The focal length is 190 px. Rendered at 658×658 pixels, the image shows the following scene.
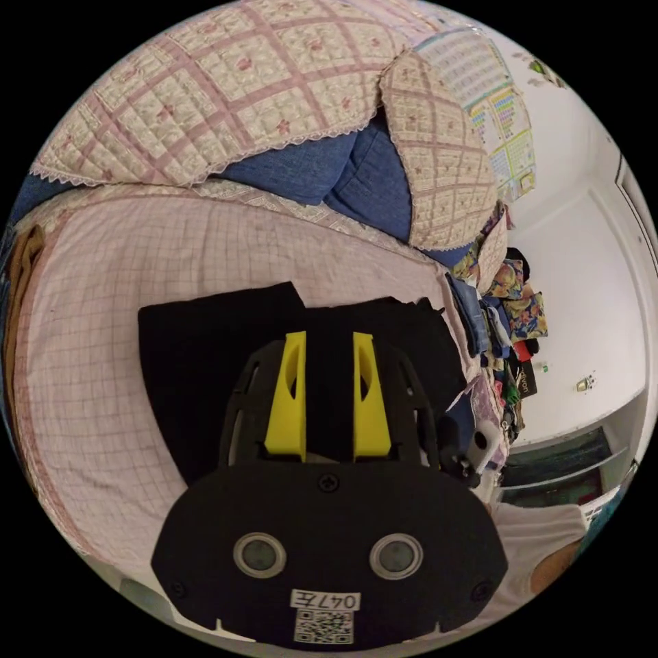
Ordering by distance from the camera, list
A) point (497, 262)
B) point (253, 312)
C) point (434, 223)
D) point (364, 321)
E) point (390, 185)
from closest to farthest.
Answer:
point (253, 312) < point (364, 321) < point (390, 185) < point (434, 223) < point (497, 262)

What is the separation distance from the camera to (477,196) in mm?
768

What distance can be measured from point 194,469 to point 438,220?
1.200m

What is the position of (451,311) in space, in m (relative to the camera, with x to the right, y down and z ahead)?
(0.676, -0.131, 0.955)

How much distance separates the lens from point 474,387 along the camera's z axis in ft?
4.525

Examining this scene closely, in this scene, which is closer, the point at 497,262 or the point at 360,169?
the point at 360,169

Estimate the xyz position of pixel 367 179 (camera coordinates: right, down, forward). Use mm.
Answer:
(133, -569, 563)

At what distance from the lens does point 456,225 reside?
872 millimetres

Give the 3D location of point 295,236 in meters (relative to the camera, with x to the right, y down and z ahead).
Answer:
(-0.095, -0.263, 0.470)

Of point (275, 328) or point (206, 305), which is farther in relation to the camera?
point (275, 328)

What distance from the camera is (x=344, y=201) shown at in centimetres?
64.1

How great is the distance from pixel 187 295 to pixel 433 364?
2.399 ft

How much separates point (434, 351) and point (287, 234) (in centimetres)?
64.2

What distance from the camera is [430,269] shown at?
3.368 feet

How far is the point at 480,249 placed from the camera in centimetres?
133.7

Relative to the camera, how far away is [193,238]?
0.302 metres

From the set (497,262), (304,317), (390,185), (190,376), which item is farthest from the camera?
(497,262)

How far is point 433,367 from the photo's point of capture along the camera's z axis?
2.050ft

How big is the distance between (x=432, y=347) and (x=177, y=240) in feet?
2.711

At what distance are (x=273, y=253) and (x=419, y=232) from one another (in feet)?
2.507

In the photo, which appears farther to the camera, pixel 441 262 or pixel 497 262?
pixel 497 262

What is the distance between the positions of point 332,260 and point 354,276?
86mm

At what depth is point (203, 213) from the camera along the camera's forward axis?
0.330m
